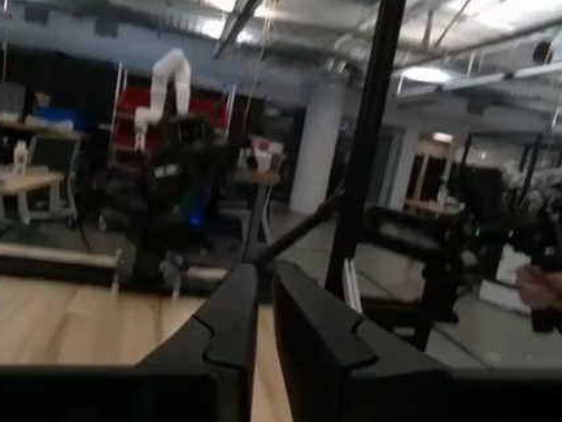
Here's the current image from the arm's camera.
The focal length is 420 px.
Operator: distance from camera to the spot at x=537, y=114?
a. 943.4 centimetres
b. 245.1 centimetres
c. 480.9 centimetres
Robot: c. 480.9 centimetres
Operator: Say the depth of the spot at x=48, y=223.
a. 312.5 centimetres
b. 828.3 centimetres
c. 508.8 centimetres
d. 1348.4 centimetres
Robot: a. 312.5 centimetres
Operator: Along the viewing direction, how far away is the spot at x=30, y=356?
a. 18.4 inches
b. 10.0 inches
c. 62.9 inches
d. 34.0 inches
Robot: a. 18.4 inches
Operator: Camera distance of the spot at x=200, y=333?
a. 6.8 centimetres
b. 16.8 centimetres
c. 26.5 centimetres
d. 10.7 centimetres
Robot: a. 6.8 centimetres
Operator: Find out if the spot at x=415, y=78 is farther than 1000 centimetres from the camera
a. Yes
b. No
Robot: b. No
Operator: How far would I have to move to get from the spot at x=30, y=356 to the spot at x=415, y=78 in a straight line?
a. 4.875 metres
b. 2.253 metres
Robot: a. 4.875 metres
